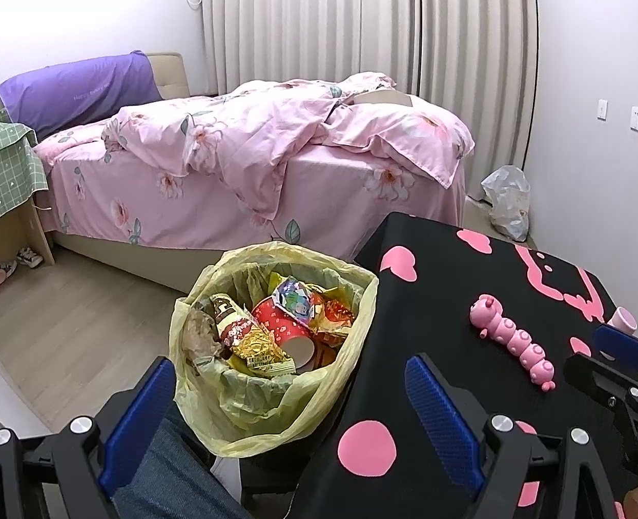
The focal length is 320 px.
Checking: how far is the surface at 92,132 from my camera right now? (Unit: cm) 112.8 cm
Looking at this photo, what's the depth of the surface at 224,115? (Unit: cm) 65.3 cm
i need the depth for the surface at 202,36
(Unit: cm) 225.0 cm
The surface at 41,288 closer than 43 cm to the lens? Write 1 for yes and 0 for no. 0
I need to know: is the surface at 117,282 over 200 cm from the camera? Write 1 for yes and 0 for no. 0
